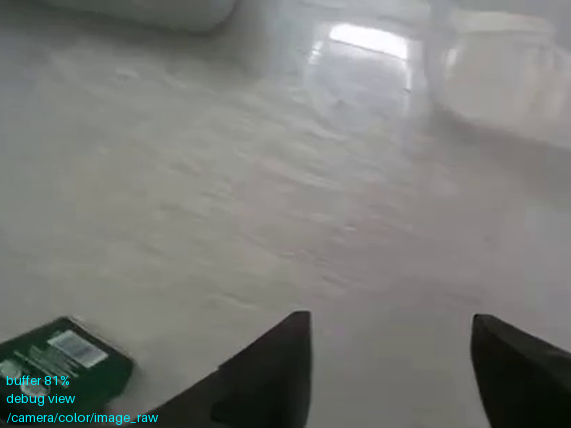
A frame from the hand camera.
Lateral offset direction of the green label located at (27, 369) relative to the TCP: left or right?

Left

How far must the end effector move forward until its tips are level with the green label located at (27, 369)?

About 10.7 cm

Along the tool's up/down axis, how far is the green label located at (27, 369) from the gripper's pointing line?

8.7 cm down

